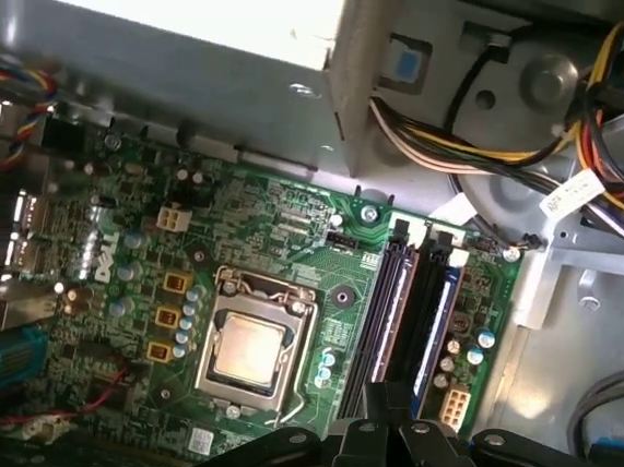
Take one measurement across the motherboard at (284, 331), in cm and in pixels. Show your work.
True size ≈ 24.6 cm
Edges: (12, 260), (484, 384)
Size in pixels = √((484 - 12)² + (384 - 260)²) = 488 px
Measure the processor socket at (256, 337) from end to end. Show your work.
True size ≈ 6.6 cm
Edges: (240, 404), (271, 279)
Size in pixels = √((271 - 240)² + (404 - 279)²) = 129 px
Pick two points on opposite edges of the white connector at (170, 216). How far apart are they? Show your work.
True size ≈ 1.5 cm
Edges: (159, 213), (190, 223)
Size in pixels = √((190 - 159)² + (223 - 213)²) = 33 px
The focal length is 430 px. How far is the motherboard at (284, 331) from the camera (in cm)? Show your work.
Depth = focal length × true size / size in pixels = 430 × 24.6 / 488 = 21.7 cm
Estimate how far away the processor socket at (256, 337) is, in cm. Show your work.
Depth = focal length × true size / size in pixels = 430 × 6.6 / 129 = 22.0 cm
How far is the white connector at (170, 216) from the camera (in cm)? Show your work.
Depth = focal length × true size / size in pixels = 430 × 1.5 / 33 = 19.5 cm
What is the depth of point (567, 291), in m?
0.228
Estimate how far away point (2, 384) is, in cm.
20.3
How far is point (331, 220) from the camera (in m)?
0.202
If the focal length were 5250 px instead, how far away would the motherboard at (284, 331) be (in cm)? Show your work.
Depth = focal length × true size / size in pixels = 5250 × 24.6 / 488 = 264.7 cm
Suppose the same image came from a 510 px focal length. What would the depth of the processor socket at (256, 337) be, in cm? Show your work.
Depth = focal length × true size / size in pixels = 510 × 6.6 / 129 = 26.1 cm
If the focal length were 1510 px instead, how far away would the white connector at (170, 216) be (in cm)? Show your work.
Depth = focal length × true size / size in pixels = 1510 × 1.5 / 33 = 68.6 cm
